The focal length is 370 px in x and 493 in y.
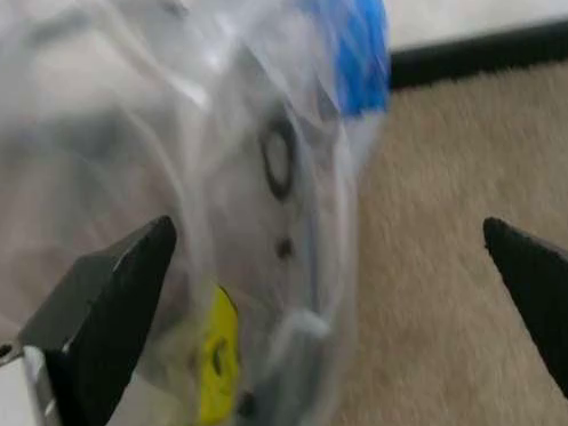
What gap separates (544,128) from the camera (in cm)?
43.7

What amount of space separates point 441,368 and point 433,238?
10.7 cm

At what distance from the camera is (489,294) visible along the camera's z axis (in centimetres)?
37.4

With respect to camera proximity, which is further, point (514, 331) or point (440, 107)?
point (440, 107)

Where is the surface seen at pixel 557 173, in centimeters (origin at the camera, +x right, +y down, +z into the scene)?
(31.2, -3.4, 41.6)

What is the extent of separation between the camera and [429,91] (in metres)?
0.477

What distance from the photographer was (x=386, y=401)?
13.80 inches

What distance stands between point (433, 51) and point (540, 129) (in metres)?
0.145

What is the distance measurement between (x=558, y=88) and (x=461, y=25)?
149 millimetres

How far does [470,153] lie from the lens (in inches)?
17.32

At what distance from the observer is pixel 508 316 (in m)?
0.364

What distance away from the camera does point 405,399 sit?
349 millimetres

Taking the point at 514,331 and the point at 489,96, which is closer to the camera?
the point at 514,331

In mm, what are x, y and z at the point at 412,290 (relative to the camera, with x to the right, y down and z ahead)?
(135, 62, 387)

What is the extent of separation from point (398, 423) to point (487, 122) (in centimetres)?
29.2

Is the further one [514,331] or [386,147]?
[386,147]

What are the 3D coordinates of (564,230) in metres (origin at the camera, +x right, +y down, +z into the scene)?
(0.303, 0.014, 0.392)

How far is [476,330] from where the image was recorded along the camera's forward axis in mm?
363

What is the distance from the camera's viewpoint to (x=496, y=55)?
0.449 meters

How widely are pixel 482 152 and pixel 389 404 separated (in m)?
0.251

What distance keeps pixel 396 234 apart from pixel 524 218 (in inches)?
5.54
